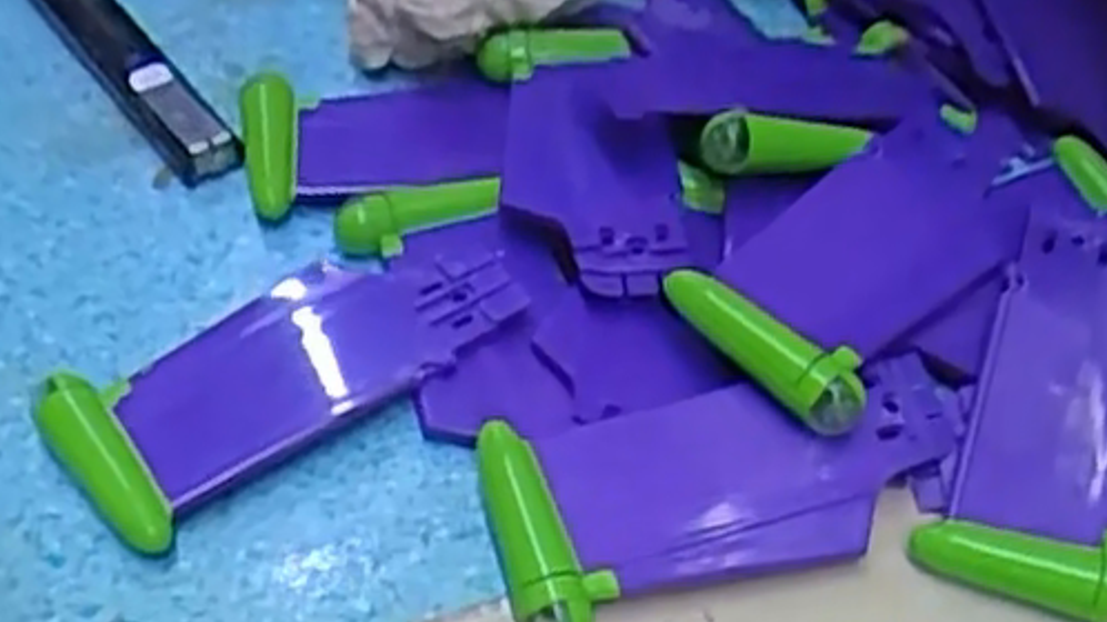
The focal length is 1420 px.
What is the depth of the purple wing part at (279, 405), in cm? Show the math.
Edge pixels: (98, 516), (497, 253)
True span ≈ 9.3 cm
Apparent span = √((497 - 98)² + (516 - 253)²) = 478 px
Distance = focal length × true span / apparent span = 1420 × 9.3 / 478 = 27.6 cm
